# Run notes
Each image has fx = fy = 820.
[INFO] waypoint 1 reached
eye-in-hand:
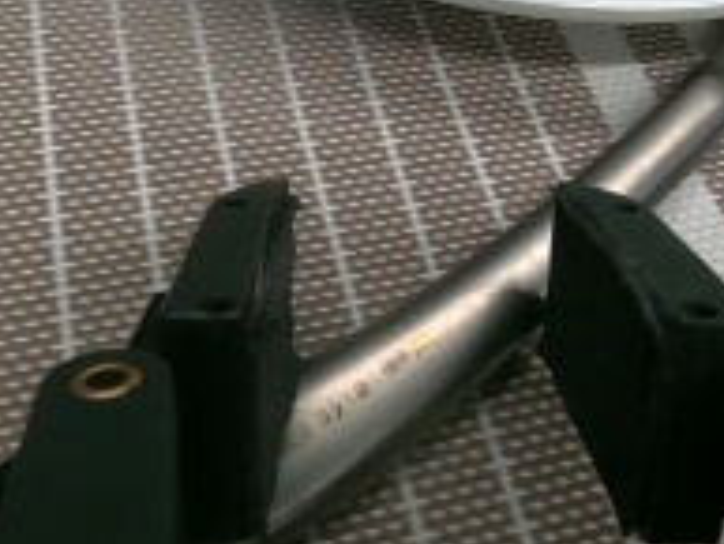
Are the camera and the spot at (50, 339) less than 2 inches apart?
No.
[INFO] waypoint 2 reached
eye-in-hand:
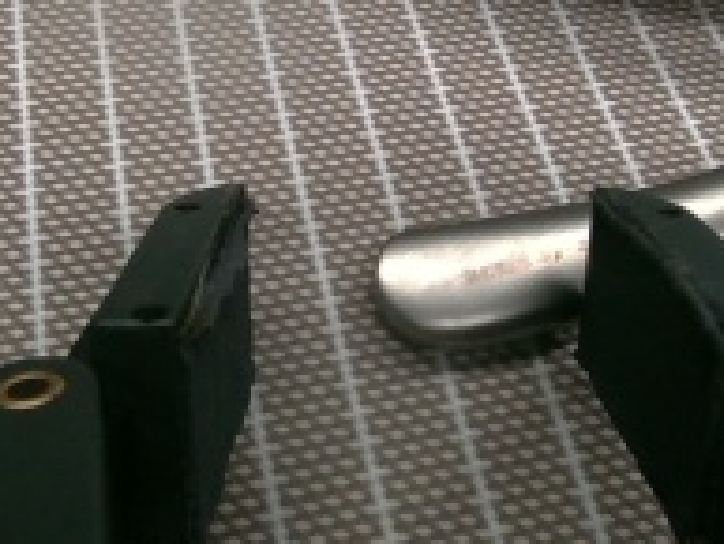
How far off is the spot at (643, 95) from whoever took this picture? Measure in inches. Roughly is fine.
5
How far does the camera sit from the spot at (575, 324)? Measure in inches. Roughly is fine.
4
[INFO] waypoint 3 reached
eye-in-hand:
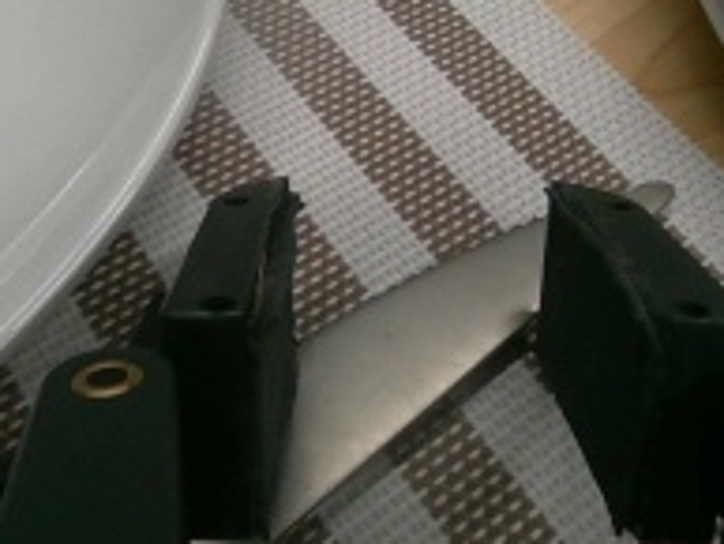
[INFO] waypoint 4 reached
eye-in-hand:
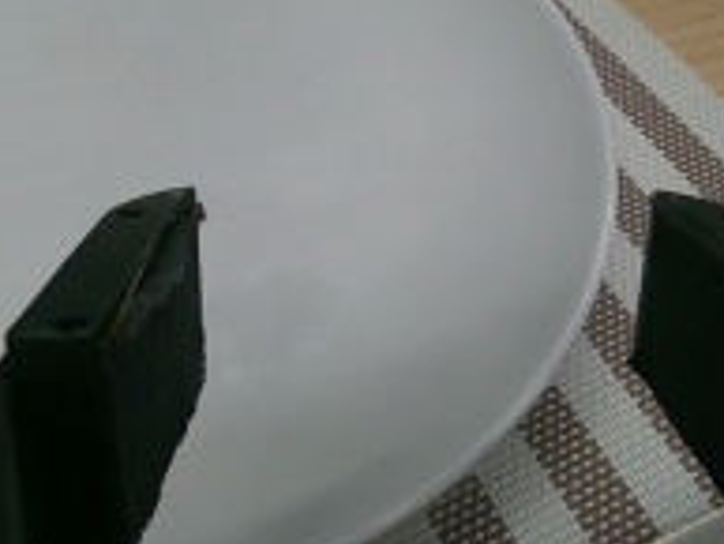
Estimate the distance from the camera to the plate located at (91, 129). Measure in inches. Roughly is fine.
7
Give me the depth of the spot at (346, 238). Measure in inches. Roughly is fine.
7
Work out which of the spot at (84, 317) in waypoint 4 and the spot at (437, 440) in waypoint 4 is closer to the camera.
spot at (84, 317) in waypoint 4
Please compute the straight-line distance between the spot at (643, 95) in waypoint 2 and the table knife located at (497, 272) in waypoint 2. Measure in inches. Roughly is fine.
2
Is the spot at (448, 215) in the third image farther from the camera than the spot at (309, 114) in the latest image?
No.
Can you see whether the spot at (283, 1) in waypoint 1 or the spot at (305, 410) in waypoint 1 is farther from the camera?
spot at (283, 1) in waypoint 1
